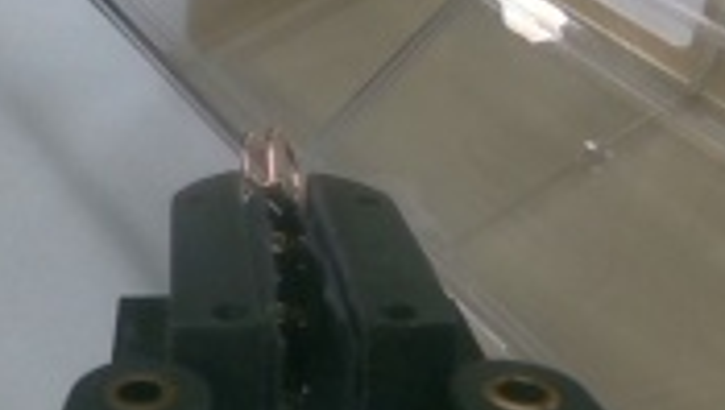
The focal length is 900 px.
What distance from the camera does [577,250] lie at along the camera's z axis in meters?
0.28

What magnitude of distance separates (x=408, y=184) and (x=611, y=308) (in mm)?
71

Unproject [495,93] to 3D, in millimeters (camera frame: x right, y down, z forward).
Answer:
(43, -38, 319)

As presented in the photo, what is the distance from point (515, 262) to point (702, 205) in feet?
0.19

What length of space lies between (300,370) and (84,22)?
0.980ft

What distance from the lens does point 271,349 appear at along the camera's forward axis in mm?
77

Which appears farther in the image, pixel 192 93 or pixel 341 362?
pixel 192 93

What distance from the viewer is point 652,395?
0.830 feet

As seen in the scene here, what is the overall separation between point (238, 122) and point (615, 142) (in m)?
0.15

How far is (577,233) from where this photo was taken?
0.939ft

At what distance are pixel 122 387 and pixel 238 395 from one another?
0.038ft

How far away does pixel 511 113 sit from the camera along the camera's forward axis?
314 mm

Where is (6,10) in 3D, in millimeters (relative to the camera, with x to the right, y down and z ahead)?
(-149, -82, 358)

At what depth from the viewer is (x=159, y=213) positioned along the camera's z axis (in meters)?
0.29

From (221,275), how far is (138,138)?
23.8 centimetres

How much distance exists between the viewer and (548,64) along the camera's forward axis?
326 mm

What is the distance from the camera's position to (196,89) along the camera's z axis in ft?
0.70

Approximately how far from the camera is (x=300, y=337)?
8.9 centimetres

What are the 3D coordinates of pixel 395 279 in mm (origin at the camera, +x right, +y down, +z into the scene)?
(3, 7, 83)
